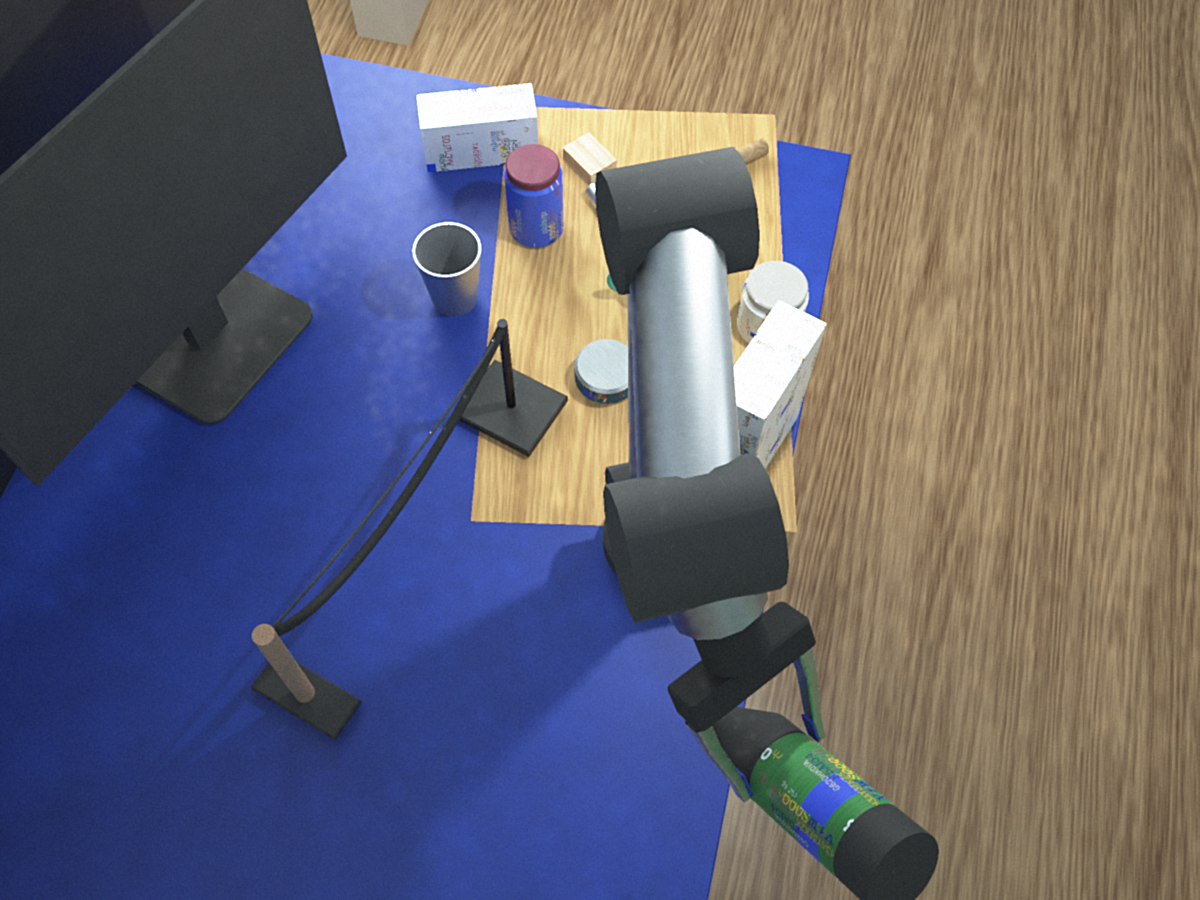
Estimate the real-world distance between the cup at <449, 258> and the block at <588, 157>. Straight line: 0.28 m.
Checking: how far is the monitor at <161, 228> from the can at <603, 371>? My estimate is 0.56 m.
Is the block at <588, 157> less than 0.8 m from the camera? no
